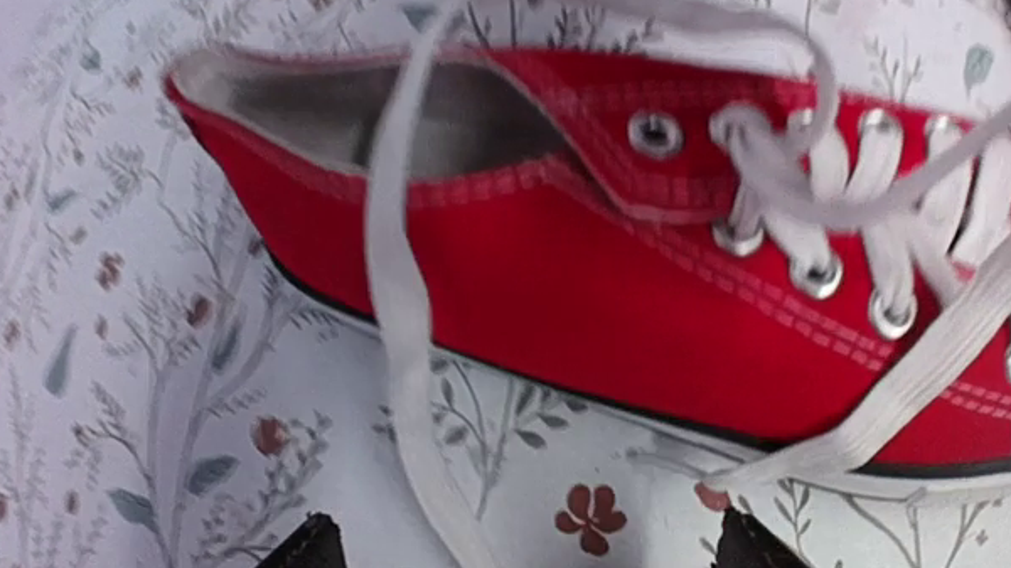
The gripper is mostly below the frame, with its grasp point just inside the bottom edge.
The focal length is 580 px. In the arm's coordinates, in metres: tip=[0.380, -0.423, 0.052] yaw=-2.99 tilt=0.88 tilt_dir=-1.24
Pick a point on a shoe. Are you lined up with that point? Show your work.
Shoe: at (809, 277)
Going straight down, the gripper lands at: (564, 534)
Error right in the picture ≈ 0.051 m
Error up in the picture ≈ 0.043 m
Picture right, in the arm's axes = (cos(yaw), sin(yaw)) = (cos(-2.99), sin(-2.99)) = (-0.989, -0.151)
Picture up, in the arm's axes = (-sin(yaw), cos(yaw)) = (0.151, -0.989)
Move = error right × picture right + error up × picture up = 0.051 × (-0.989, -0.151) + 0.043 × (0.151, -0.989) = (-0.044, -0.050) m
New position = tip + move = (0.380, -0.423) + (-0.044, -0.050) = (0.336, -0.473) m
Length of the move = √((-0.044)² + (-0.050)²) = 0.067 m
Lined up (within 0.02 m)? 0.067 ≥ 0.02, so no
